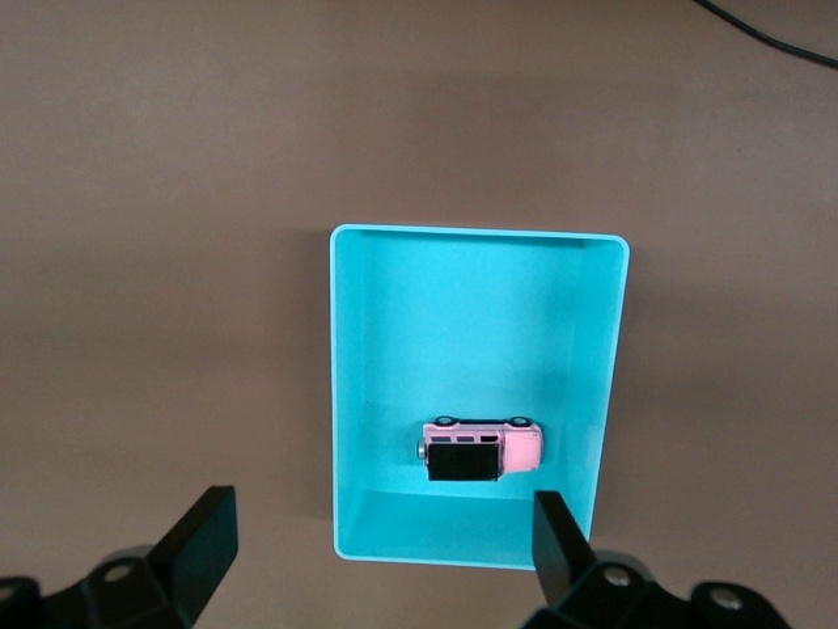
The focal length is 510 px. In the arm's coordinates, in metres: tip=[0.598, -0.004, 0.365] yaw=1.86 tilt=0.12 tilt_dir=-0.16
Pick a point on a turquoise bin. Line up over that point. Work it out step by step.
Turquoise bin: pixel (487, 324)
Where the gripper would land: (426, 295)
Error right in the image ≈ 0.062 m
Error up in the image ≈ -0.030 m
Image right, in the arm's axes = (cos(yaw), sin(yaw)) = (cos(1.86), sin(1.86)) = (-0.285, 0.958)
Image up, in the arm's axes = (-sin(yaw), cos(yaw)) = (-0.958, -0.285)
Move = error right × image right + error up × image up = 0.062 × (-0.285, 0.958) + (-0.030) × (-0.958, -0.285) = (0.011, 0.068) m
Target = tip + move = (0.598, -0.004) + (0.011, 0.068) = (0.609, 0.064) m
Length of the move = √(0.011² + 0.068²) = 0.069 m
Lined up before moving (within 0.02 m)? 0.069 ≥ 0.02, so no
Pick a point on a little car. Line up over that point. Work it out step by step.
Little car: pixel (458, 448)
Where the gripper would land: (426, 295)
Error right in the image ≈ 0.031 m
Error up in the image ≈ -0.137 m
Image right, in the arm's axes = (cos(yaw), sin(yaw)) = (cos(1.86), sin(1.86)) = (-0.285, 0.958)
Image up, in the arm's axes = (-sin(yaw), cos(yaw)) = (-0.958, -0.285)
Move = error right × image right + error up × image up = 0.031 × (-0.285, 0.958) + (-0.137) × (-0.958, -0.285) = (0.122, 0.069) m
Target = tip + move = (0.598, -0.004) + (0.122, 0.069) = (0.720, 0.065) m
Length of the move = √(0.122² + 0.069²) = 0.140 m
Lined up before moving (within 0.02 m)? 0.140 ≥ 0.02, so no
